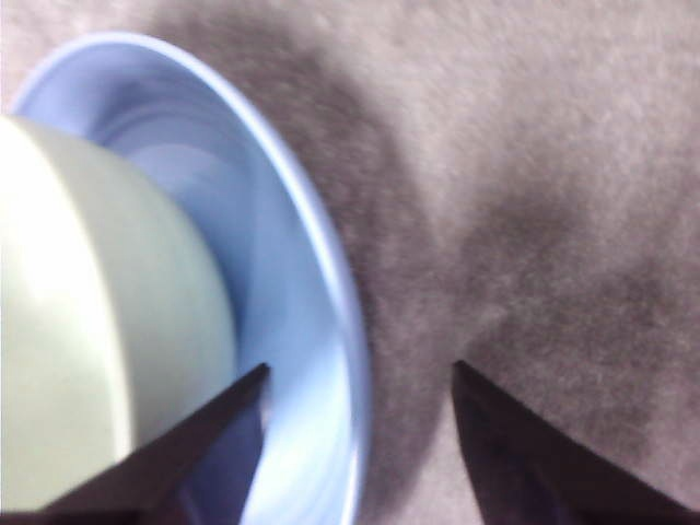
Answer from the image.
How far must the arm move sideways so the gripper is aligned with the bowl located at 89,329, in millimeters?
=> left: 97 millimeters
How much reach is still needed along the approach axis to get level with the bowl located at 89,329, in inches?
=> 2.0 inches
